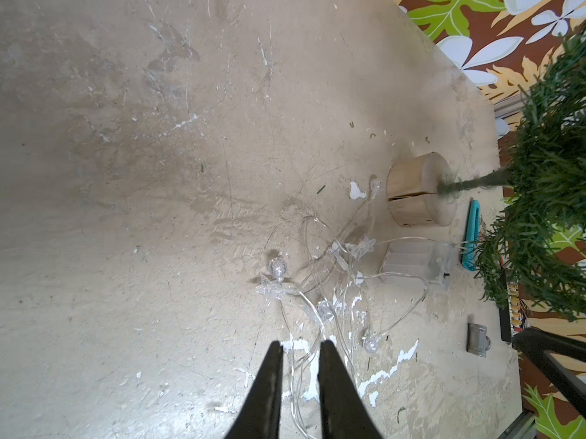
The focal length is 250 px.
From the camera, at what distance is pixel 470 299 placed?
44.6 centimetres

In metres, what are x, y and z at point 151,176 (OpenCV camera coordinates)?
(-0.102, -0.029, 0.182)

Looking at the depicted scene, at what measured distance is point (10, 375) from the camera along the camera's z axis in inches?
5.39

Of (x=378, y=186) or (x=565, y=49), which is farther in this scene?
(x=378, y=186)

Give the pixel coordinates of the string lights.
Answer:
(355, 247)

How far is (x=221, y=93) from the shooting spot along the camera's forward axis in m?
0.218

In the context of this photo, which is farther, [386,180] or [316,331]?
[386,180]

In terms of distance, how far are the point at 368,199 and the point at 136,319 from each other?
26.2 cm

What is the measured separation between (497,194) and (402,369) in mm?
509

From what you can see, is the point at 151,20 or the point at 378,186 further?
the point at 378,186

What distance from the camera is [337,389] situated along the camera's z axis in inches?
2.75

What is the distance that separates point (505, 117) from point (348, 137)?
678 mm

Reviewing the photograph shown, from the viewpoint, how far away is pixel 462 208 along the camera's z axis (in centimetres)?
46.4

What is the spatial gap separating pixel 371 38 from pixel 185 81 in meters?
0.293

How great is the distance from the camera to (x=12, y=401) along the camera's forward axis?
13.6 centimetres

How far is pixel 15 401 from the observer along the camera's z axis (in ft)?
0.449

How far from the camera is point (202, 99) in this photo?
0.682 feet

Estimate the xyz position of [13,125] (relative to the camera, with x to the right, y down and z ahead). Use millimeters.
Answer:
(-160, -51, 146)
